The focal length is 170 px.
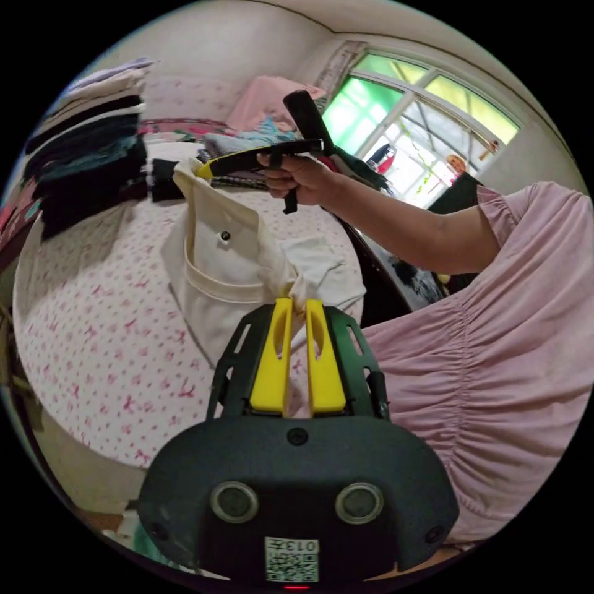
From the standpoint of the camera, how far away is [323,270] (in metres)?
0.52
